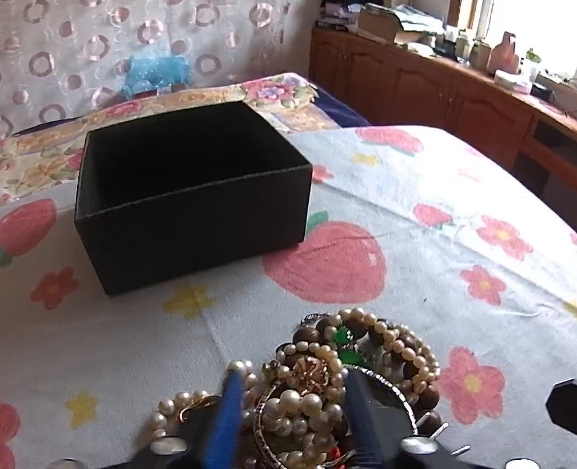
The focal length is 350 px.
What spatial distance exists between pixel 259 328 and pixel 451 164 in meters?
0.285

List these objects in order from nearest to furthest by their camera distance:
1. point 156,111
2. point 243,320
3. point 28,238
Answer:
1. point 243,320
2. point 28,238
3. point 156,111

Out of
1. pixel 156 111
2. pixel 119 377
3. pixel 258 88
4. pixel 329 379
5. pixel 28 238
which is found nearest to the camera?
pixel 329 379

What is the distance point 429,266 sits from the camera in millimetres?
219

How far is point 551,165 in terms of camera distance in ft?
3.187

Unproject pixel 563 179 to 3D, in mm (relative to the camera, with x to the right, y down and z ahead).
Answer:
(941, -237, 938)

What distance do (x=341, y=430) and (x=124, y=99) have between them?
2065mm

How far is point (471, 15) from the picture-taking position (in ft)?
4.900

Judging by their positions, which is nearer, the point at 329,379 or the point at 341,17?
the point at 329,379

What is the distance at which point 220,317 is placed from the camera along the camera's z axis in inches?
7.02

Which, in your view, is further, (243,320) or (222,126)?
(222,126)

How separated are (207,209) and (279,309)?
0.065 m

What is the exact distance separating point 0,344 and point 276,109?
46.68 inches

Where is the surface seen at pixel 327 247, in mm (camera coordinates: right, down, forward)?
(25, 8, 226)

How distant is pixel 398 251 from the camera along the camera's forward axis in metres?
0.228

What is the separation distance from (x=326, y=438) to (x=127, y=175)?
0.789ft

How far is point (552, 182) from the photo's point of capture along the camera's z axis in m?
1.275

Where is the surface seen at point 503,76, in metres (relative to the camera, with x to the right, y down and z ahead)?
(0.818, -0.655, 1.089)

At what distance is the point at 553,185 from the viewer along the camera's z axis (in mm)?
1269

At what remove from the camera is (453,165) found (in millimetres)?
345

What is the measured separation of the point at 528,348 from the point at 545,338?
2.2 centimetres

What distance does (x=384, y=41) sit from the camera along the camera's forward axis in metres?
1.546

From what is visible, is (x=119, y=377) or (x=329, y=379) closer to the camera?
(x=329, y=379)
